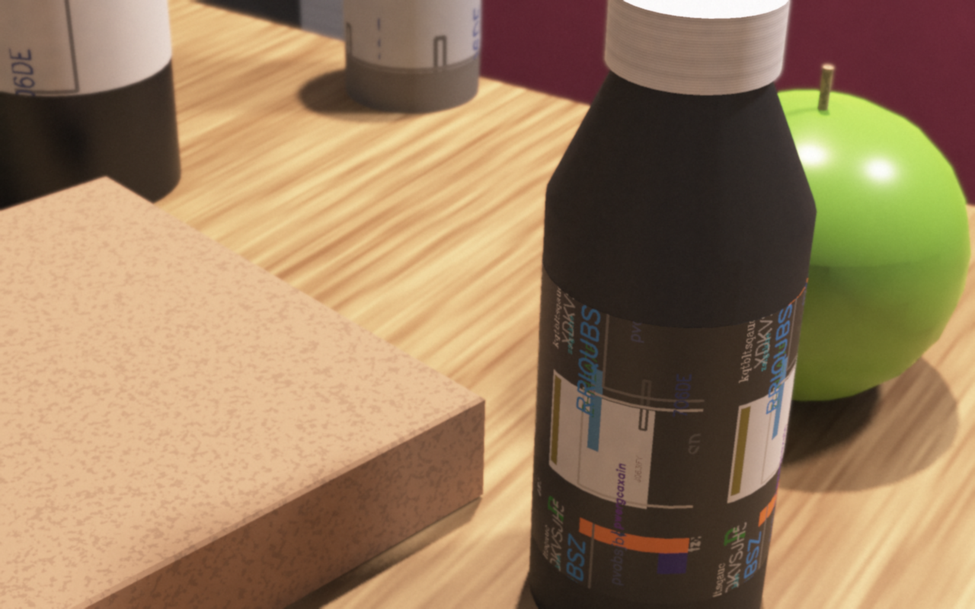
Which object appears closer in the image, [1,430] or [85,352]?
[1,430]

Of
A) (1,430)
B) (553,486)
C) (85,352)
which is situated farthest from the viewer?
(85,352)

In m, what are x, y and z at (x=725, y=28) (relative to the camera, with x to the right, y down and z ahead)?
(0.038, -0.044, 0.244)

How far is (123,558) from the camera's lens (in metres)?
0.28

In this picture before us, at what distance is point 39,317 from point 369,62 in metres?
0.20

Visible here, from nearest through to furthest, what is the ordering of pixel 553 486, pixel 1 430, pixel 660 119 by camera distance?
pixel 660 119
pixel 553 486
pixel 1 430

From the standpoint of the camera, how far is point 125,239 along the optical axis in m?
0.39

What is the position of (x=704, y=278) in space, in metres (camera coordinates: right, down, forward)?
(0.036, -0.004, 0.257)

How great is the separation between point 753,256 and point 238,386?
126 mm

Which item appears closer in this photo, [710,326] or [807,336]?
[710,326]

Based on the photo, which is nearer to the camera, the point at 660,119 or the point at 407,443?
the point at 660,119

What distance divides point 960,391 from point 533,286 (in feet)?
0.38

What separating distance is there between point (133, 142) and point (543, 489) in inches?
8.27

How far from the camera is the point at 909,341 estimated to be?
0.35 meters

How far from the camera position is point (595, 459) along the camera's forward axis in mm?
280

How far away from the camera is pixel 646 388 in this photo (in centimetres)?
26.8

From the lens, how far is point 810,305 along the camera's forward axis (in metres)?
0.34

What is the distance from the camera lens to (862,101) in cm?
36.6

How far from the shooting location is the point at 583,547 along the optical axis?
29.1 cm

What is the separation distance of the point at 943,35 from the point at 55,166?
1.749 feet

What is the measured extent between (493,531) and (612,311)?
0.09 metres

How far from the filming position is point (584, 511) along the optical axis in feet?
0.94

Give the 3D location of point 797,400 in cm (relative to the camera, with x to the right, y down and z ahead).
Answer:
(7.4, 2.3, 36.8)
